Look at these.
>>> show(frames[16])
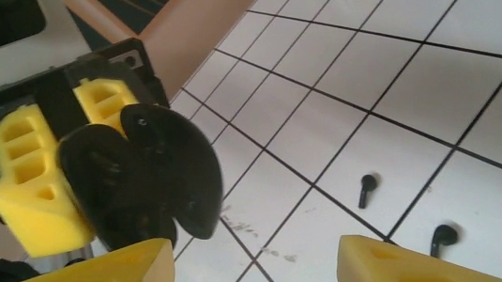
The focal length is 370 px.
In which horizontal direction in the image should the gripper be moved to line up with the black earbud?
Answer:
right
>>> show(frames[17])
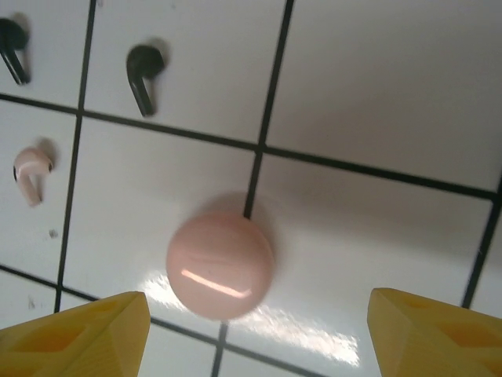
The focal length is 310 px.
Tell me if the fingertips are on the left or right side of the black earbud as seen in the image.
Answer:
right
